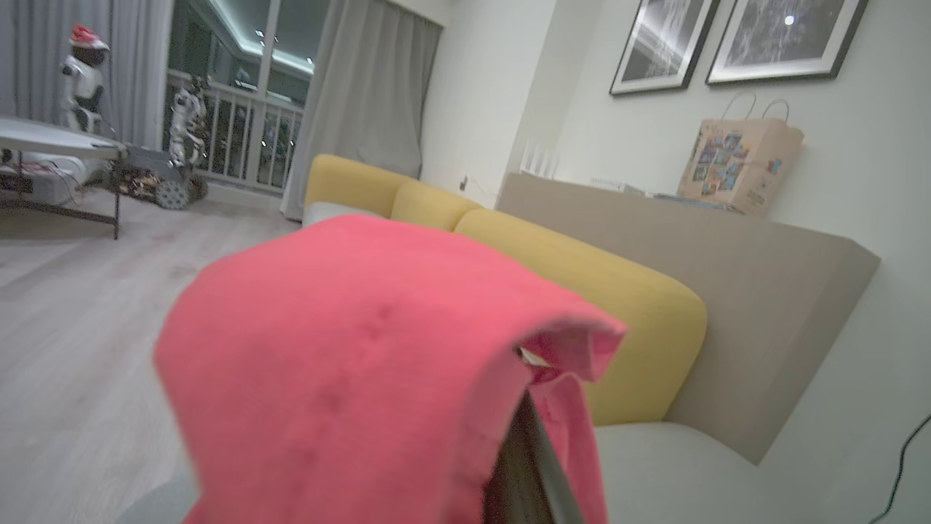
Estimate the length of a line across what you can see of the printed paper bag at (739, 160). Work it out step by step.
Actual size ≈ 29.4 cm
Endpoints: (693, 148), (788, 173)
Apparent size = √((788 - 693)² + (173 - 148)²) = 98 px
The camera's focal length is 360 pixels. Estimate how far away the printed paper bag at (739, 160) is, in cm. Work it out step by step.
Depth = focal length · actual size / apparent size = 360 · 29.4 / 98 = 108.0 cm
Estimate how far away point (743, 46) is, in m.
1.304
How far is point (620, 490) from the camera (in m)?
0.584
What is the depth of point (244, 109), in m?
3.235
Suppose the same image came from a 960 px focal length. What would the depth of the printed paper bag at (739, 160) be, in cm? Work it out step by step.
Depth = focal length · actual size / apparent size = 960 · 29.4 / 98 = 288.0 cm
